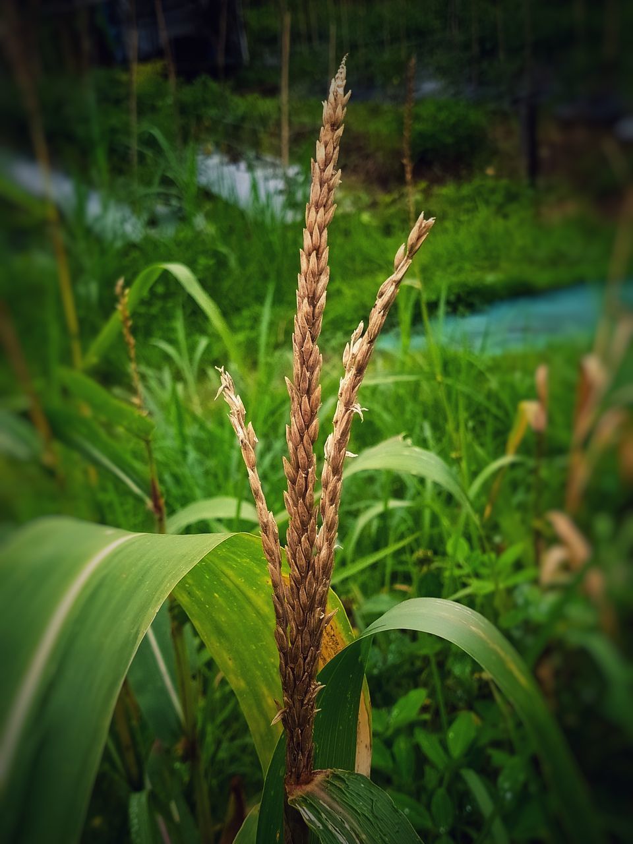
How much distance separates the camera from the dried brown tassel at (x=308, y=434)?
25.6 centimeters
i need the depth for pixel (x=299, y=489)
25.8 centimeters
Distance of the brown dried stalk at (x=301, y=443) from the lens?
25.9 centimeters
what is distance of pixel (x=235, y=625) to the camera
32.7 centimeters
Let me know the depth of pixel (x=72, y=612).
23.8 centimeters
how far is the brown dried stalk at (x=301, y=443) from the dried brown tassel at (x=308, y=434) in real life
0.5 centimeters
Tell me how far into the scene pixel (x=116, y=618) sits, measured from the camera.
24.8 centimeters
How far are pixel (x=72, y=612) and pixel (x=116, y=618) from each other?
1.6 centimeters
